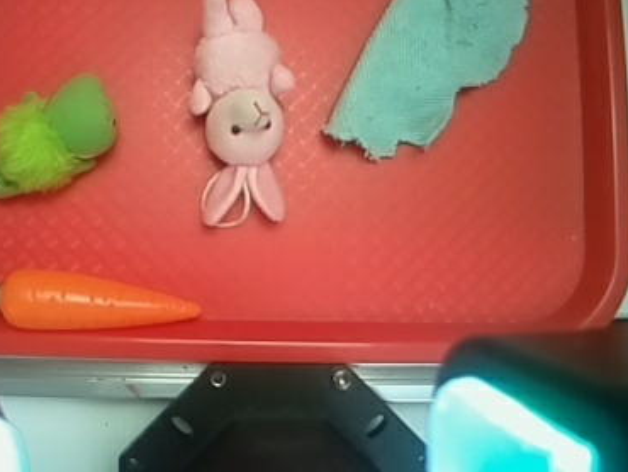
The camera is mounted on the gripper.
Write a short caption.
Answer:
Soft toys, a carrot and a cloth lie on a red tray in front of a gripper.
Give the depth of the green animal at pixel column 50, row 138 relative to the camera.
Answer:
9.4 inches
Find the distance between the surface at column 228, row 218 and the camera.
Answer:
10.8 inches
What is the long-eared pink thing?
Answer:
It is a plush bunny toy.
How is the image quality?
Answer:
The image is a little soft and grainy, with a bright cyan glow blown out at the lower right.
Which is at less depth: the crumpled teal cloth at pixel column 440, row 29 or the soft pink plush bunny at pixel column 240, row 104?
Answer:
the soft pink plush bunny
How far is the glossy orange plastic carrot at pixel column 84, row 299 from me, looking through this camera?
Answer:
9.6 inches
